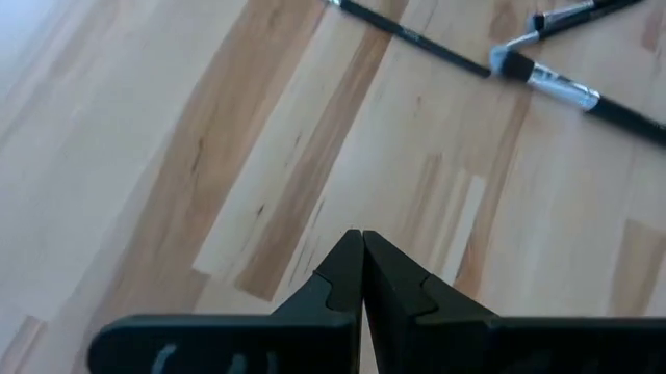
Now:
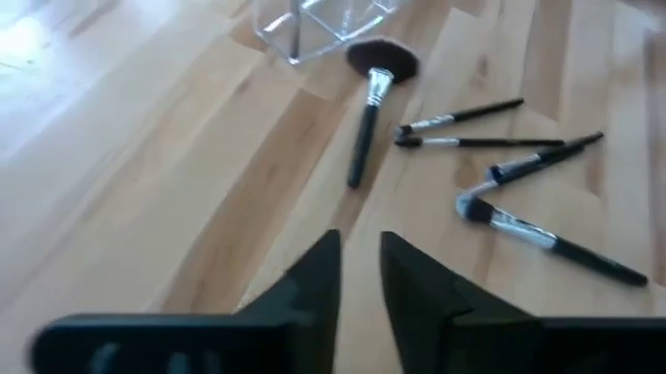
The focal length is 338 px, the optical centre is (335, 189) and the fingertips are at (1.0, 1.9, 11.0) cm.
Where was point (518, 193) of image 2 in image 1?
[563, 47]
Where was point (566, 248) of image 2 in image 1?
[609, 110]
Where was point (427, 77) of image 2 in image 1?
out of view
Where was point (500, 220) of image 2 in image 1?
[539, 78]
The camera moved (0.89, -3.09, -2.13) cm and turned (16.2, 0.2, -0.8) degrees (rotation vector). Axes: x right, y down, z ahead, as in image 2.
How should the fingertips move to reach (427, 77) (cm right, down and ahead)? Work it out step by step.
In image 1: out of view, so can't triangulate
Estimated depth ~ 31.1 cm
Right of the camera = (x - centre x) * depth / focal length = (427 - 335) * 31.1 / 338 = 8.5 cm
Down from the camera = (y - centre y) * depth / focal length = (77 - 189) * 31.1 / 338 = -10.3 cm
From the fingertips = (right, down, depth) - fingertips = (8.5, -10.3, 31.1) - (1.0, 1.9, 11.0) = (7.5, -12.2, 20.1) cm
Between the fingers? no
